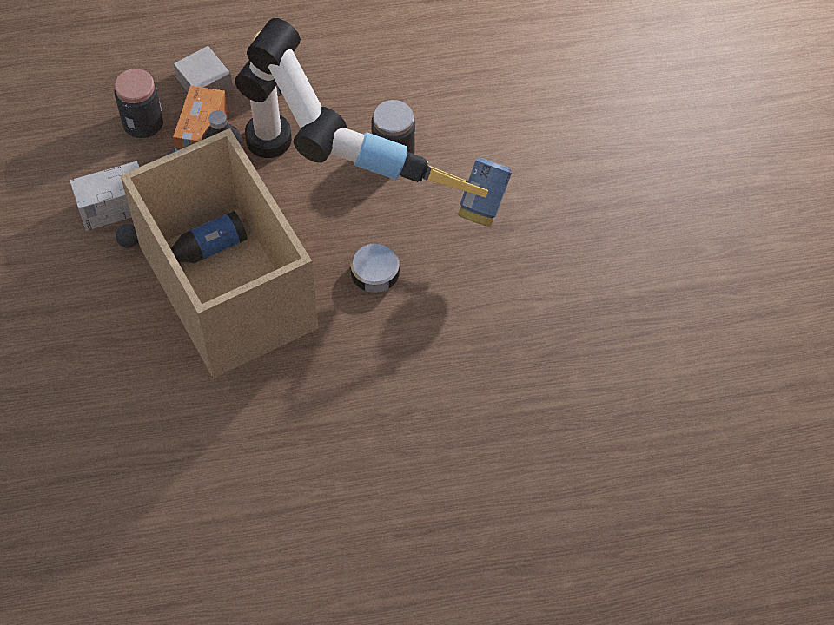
Compute the depth of the can located at (374, 267) in camera coordinates.
Answer: Approx. 2.64 metres
What's the camera depth reading for the box located at (102, 196)?
Answer: Approx. 2.66 metres
What depth does the camera see the jar located at (394, 123) at?
Answer: Approx. 2.71 metres
Tell me the distance from the camera to the surface at (221, 244).
Answer: Approx. 2.65 metres
